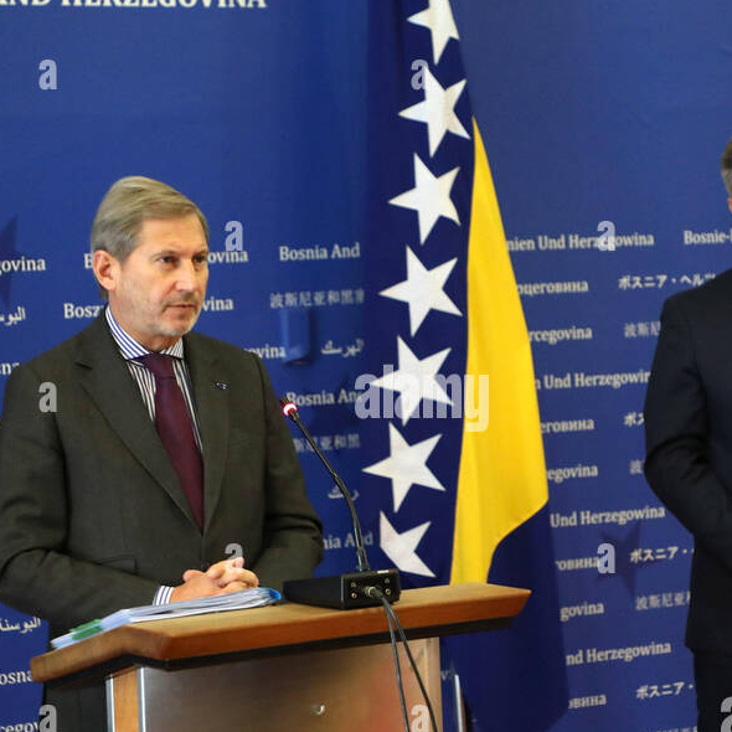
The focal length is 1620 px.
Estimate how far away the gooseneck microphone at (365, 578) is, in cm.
244.1
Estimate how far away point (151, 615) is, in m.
2.492
